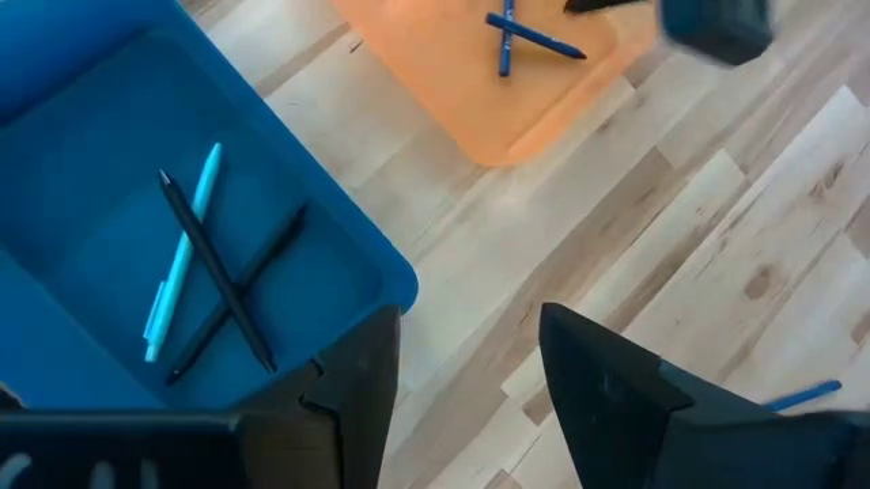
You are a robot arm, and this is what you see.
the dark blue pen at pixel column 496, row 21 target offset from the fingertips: right 1.3 in, up 4.1 in, forward 10.8 in
